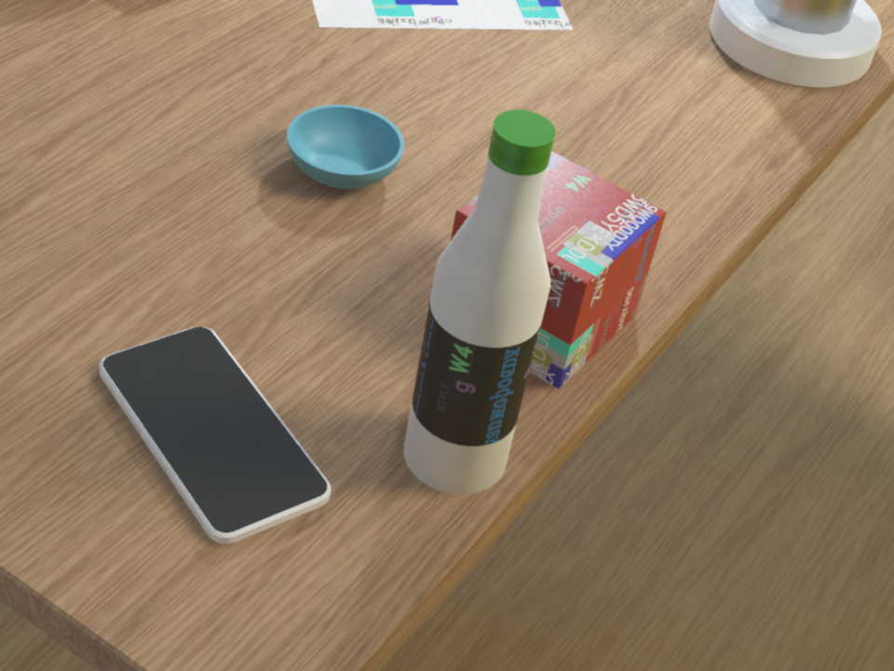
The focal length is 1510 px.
> If I drew a straight line from the bottle at 483,318 to the bowl at 345,145, how long would it be (inches)? No need to be exact. Digits only.
14
> Find the distance between the bowl at 345,145 and the camera. (in inches) No need to be exact. Digits only.
42
> Compare the depth of the phone at 214,434 and pixel 790,66. Which is farther?
pixel 790,66
> Range to pixel 308,150 (inches)? No need to be exact. Digits only.
42
> How far away from the viewer does the bottle at 483,318 sit (inches)? No need to be exact. Digits only.
30
> Which of these is closer to the viewer: pixel 622,413 or pixel 822,69?
pixel 822,69
